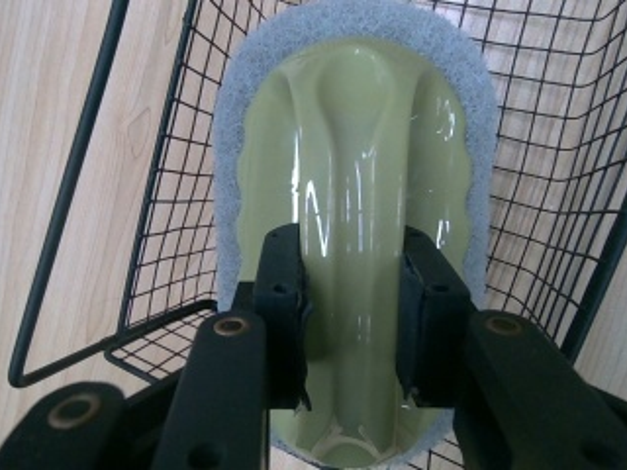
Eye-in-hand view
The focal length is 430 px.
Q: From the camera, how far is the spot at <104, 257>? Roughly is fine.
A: 0.26 metres
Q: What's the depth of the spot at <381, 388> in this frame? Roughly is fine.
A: 0.09 metres
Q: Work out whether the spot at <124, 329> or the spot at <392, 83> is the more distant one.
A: The spot at <124, 329>
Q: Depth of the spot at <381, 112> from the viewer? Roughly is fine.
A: 0.09 metres
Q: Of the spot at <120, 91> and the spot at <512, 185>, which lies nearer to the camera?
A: The spot at <512, 185>
